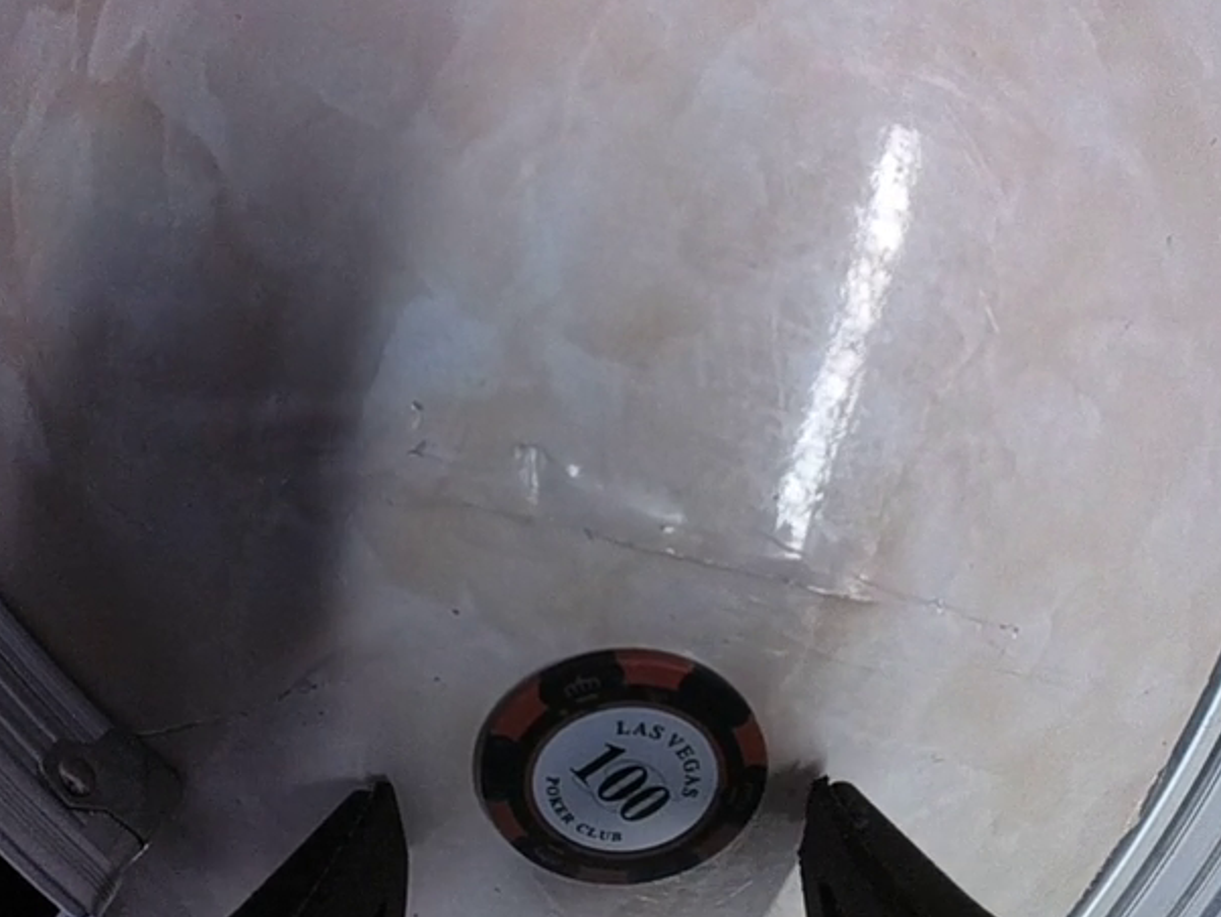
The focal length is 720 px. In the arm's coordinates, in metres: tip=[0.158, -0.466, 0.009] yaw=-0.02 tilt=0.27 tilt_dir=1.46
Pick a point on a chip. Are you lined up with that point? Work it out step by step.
Chip: pixel (619, 767)
Where the gripper would land: (600, 819)
Error right in the image ≈ 0.003 m
Error up in the image ≈ 0.010 m
Image right, in the arm's axes = (cos(yaw), sin(yaw)) = (cos(-0.02), sin(-0.02)) = (1.000, -0.020)
Image up, in the arm's axes = (-sin(yaw), cos(yaw)) = (0.020, 1.000)
Move = error right * image right + error up * image up = 0.003 * (1.000, -0.020) + 0.010 * (0.020, 1.000) = (0.003, 0.010) m
Target = tip + move = (0.158, -0.466) + (0.003, 0.010) = (0.161, -0.456) m
Length of the move = sqrt(0.003^2 + 0.010^2) = 0.010 m
Lined up (within 0.02 m)? 0.010 < 0.02, so yes
